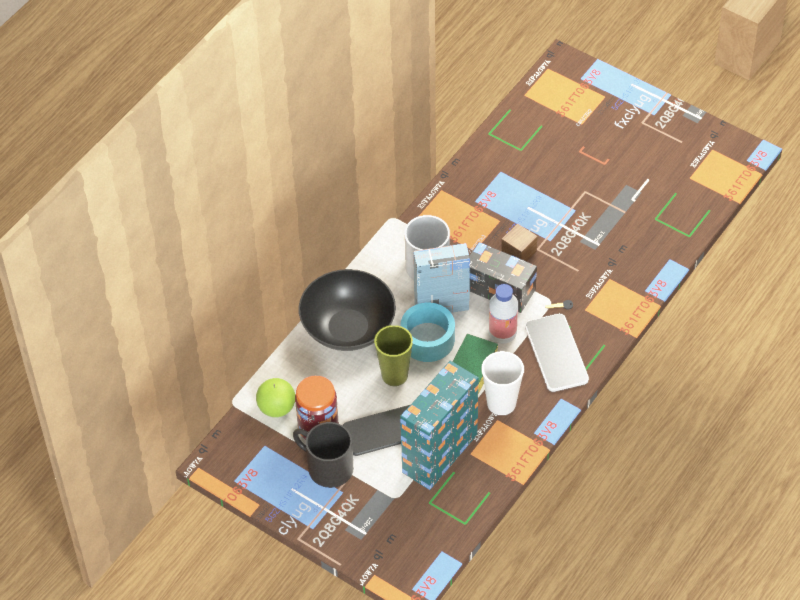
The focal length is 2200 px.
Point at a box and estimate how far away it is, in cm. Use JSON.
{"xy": [443, 277], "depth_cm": 394.8}
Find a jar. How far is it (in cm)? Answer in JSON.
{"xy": [315, 402], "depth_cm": 379.0}
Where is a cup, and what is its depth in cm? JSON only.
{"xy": [502, 381], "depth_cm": 391.1}
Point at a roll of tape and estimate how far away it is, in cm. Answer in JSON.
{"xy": [434, 317], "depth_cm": 401.0}
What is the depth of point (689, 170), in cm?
423.1
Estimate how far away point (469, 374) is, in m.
3.739
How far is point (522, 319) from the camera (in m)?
4.029
